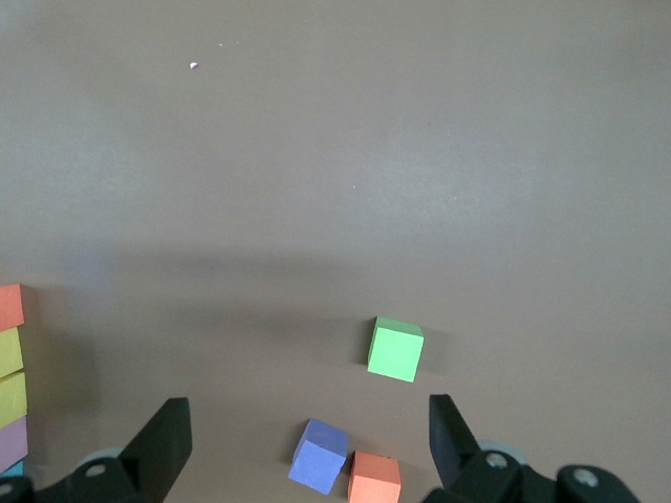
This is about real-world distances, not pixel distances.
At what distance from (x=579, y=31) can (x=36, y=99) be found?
730mm

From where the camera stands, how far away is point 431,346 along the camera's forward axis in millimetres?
564

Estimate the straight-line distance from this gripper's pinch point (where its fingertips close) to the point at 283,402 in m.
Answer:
0.448

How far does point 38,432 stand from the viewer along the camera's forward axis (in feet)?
1.966

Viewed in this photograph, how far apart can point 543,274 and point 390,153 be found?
0.870ft

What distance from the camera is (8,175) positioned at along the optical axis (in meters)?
0.562

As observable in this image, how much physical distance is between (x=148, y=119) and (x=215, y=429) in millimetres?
447

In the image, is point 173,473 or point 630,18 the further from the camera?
point 630,18

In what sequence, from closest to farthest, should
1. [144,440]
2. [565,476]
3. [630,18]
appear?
[565,476], [144,440], [630,18]

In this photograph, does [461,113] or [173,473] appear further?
[461,113]

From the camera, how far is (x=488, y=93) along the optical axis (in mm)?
531

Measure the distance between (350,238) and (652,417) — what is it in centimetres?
49.1

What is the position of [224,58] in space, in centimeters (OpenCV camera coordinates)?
(-15.1, -26.1, 53.8)

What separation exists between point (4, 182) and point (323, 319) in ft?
1.594

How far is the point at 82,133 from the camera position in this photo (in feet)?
1.817

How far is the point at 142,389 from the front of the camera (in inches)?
23.04

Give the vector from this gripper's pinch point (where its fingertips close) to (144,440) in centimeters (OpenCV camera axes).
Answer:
(-4.6, -0.5, -4.6)

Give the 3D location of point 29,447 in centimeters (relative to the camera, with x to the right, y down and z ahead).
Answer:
(-46.1, 29.2, 60.2)

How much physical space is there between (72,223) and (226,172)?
23.3 cm

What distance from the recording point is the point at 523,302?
0.554m

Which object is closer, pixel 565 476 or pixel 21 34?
pixel 565 476

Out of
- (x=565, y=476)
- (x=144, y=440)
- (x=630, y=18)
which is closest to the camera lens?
(x=565, y=476)

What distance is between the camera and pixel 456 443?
0.378 ft

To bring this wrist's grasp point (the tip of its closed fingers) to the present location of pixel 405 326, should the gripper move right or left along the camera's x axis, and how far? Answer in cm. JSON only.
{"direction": "right", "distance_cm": 10.0}

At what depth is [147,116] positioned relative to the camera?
21.62 inches

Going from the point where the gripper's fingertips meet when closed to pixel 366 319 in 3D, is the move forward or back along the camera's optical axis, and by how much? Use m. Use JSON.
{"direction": "forward", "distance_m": 0.400}

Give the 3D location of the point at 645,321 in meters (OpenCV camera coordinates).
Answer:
(0.421, 0.093, 0.550)
